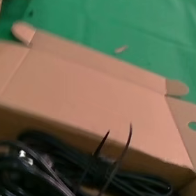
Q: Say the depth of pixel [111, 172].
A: Approx. 29.3 cm
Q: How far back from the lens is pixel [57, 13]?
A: Approx. 51.0 cm
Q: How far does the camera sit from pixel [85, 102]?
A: Approx. 34.2 cm
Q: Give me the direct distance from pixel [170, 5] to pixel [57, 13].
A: Approx. 33.1 cm
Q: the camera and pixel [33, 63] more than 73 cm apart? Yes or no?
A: No
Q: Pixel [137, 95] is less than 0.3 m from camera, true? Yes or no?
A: No
